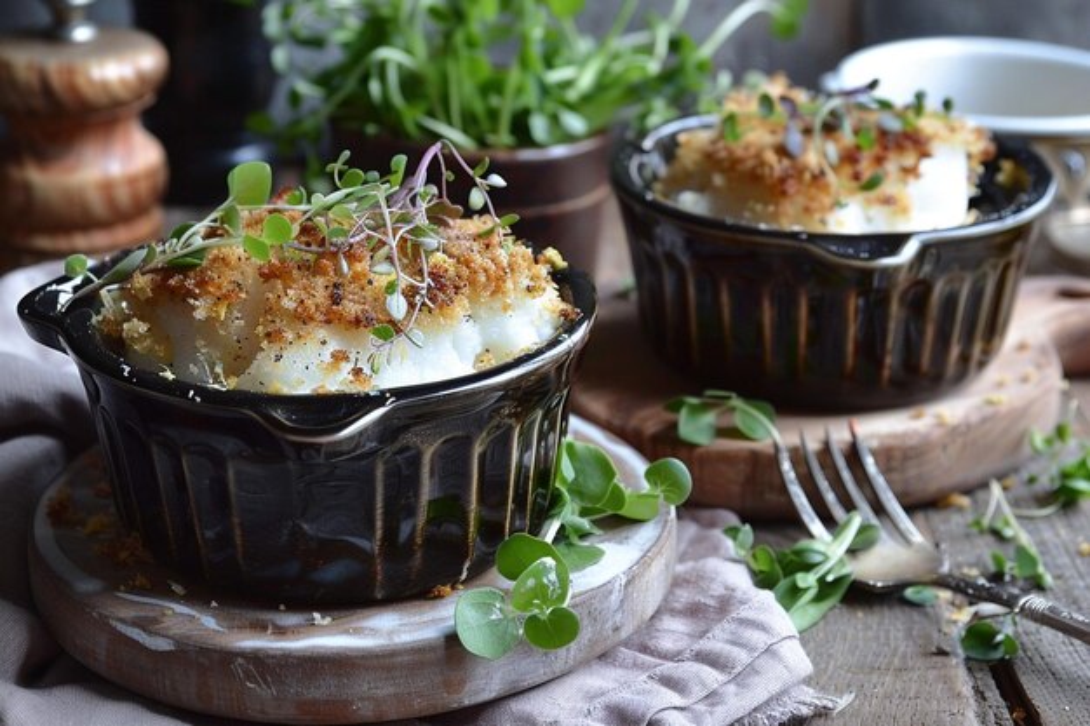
How distant is the toasted breadcrumb at x=319, y=302 from the terracotta plant pot at x=531, y=187 (cm)? Format: JSON
Answer:
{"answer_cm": 23.7}
How distant is the spot at x=408, y=134 from the fork tine at x=885, y=490 (cm)? Format: JSON
Answer:
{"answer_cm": 21.7}
How distant is the pea shoot garnish at x=329, y=228 from the black glazed pot at x=322, y=465 (cm)? Format: JSON
Answer:
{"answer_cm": 5.8}
How distant is the spot at x=850, y=352 from the golden breadcrumb crust at x=808, y=169 (cm)? Format: JSON
Answer:
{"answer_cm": 5.0}
How distant is the spot at x=455, y=126 from the spot at x=812, y=378 (cm)? Format: JSON
Answer:
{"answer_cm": 17.7}
How much farther away does the golden breadcrumb crust at x=808, y=169 sit than the black glazed pot at x=322, y=465 (cm)? Format: JSON
Answer:
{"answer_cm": 12.7}
